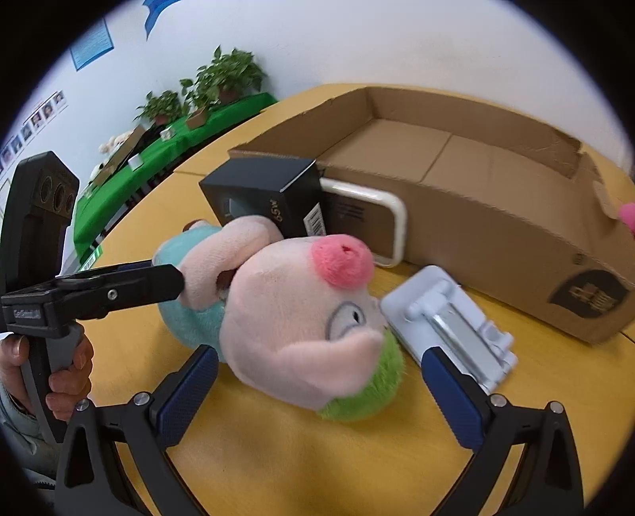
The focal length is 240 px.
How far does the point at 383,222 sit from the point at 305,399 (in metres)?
0.128

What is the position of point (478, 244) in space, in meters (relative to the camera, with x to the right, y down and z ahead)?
(0.105, -0.020, 0.138)

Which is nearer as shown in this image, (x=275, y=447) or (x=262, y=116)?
(x=275, y=447)

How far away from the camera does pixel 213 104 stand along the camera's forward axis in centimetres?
94.2

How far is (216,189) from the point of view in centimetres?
17.4

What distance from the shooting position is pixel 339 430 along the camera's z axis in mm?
137

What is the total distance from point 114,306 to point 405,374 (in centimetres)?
18.2

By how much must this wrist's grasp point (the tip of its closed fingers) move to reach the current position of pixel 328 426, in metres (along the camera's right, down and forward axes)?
(0.005, 0.065, 0.011)

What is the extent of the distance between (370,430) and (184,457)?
0.150 metres

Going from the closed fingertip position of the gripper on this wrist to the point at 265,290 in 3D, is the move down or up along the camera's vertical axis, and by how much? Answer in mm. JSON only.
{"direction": "up", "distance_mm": 30}

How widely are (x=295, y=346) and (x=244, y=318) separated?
0.085ft

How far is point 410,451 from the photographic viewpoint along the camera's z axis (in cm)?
11.9

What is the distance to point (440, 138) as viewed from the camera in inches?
12.50

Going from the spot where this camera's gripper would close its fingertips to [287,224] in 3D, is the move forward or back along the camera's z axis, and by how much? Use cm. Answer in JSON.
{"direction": "forward", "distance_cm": 3.5}

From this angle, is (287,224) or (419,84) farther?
(419,84)

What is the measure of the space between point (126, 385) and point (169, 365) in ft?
0.242

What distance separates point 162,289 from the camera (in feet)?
0.345

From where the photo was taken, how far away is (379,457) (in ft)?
0.396

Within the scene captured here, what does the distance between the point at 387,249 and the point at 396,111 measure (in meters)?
0.335

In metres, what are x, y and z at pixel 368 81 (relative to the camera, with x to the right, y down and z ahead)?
(0.185, -0.730, 0.703)

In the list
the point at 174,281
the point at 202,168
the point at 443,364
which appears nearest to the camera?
the point at 443,364

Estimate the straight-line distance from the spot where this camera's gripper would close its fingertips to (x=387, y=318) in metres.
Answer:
0.057

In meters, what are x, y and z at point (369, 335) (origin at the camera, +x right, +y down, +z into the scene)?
(0.017, 0.021, 0.081)

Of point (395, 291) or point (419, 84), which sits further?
point (419, 84)

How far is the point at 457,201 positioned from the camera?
0.416 feet

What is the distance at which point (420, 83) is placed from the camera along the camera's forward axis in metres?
0.611

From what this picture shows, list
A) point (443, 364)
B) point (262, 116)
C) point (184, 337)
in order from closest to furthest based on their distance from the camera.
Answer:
point (443, 364) < point (184, 337) < point (262, 116)
